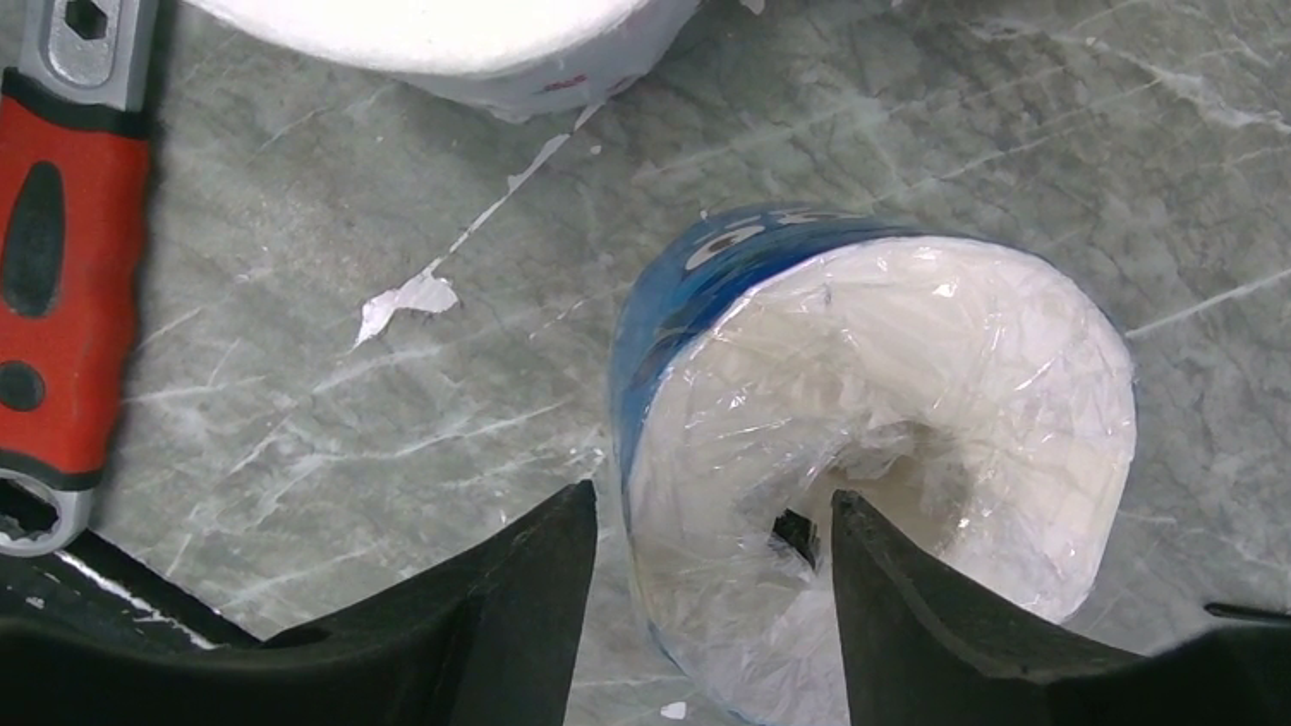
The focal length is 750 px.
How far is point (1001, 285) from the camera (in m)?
0.137
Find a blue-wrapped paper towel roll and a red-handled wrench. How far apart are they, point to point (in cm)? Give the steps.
Blue-wrapped paper towel roll: pixel (859, 352), depth ≈ 13.7 cm
Red-handled wrench: pixel (69, 115), depth ≈ 18.1 cm
Difference in the image plane ≈ 19.7 cm
Depth difference = 18.1 − 13.7 = 4.4 cm
Distance = √(difference in the image plane² + depth difference²) = √(19.7² + 4.4²) = 20.2 cm
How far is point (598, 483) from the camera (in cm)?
24.9
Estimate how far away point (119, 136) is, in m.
0.185
